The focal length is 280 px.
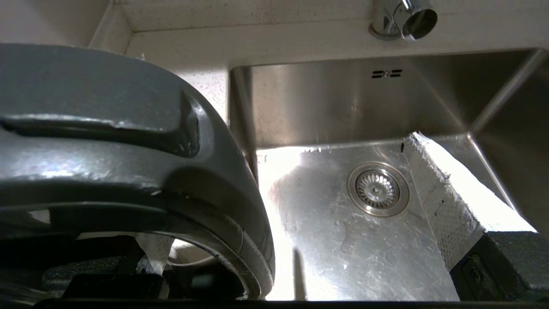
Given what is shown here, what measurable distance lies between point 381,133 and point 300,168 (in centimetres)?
18.3

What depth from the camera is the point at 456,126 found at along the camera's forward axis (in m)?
0.57

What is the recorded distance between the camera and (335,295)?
17.06 inches

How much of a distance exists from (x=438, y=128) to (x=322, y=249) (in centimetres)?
34.8

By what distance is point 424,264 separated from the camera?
45.8cm

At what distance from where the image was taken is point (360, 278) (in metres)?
0.45

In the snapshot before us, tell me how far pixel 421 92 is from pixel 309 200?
27.2cm

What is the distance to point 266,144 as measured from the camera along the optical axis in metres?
0.55

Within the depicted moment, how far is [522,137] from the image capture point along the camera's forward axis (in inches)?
19.30

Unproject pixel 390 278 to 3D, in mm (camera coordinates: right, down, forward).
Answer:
(187, 195, 446)

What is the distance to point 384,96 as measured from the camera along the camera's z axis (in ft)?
1.58

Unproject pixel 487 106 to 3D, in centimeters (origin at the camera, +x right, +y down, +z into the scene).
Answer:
(40.4, -9.7, 52.4)

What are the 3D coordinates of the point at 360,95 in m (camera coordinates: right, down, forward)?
(0.146, -0.106, 0.475)

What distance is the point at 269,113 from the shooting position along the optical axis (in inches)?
19.21

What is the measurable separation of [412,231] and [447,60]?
28.7 centimetres

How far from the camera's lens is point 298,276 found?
44.6cm

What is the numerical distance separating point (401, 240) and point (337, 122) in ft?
0.78

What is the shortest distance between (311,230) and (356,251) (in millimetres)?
82
